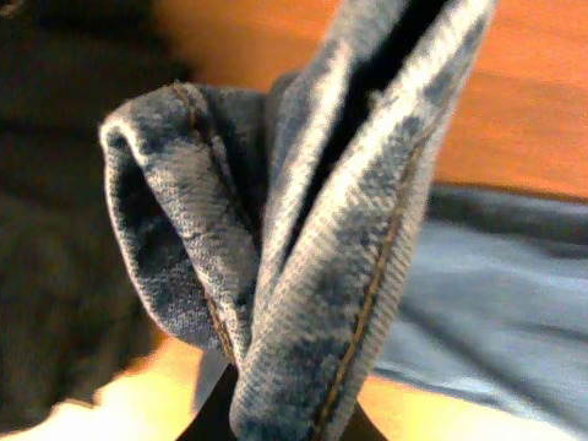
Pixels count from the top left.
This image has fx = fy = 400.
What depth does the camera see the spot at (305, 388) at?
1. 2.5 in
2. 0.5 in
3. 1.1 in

1

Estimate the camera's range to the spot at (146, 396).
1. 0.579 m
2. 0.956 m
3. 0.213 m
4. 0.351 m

4

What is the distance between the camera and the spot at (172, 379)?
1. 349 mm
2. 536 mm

1

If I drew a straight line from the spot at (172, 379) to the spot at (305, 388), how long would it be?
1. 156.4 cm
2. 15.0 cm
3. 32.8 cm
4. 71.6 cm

3

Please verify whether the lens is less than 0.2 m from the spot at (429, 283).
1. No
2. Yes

1

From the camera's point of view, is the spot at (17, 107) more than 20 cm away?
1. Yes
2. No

1

